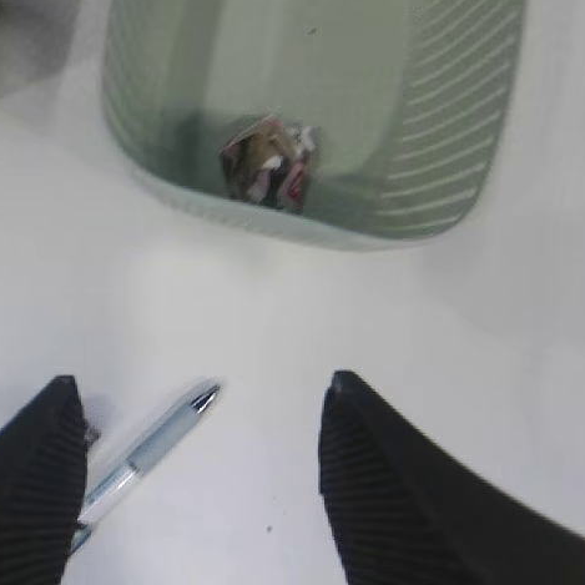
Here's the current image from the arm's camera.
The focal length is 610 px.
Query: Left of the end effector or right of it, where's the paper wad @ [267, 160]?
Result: Right, as far as I can tell.
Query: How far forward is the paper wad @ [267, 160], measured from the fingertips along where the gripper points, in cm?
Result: 18.4 cm more.
